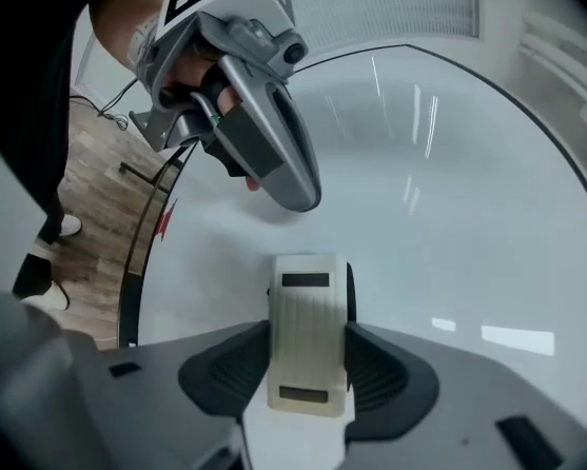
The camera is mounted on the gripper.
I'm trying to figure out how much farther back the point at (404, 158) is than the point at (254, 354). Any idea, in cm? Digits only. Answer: 6
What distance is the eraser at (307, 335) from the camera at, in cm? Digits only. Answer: 8
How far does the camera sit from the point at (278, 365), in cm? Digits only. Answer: 8
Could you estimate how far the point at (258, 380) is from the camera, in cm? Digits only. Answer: 7
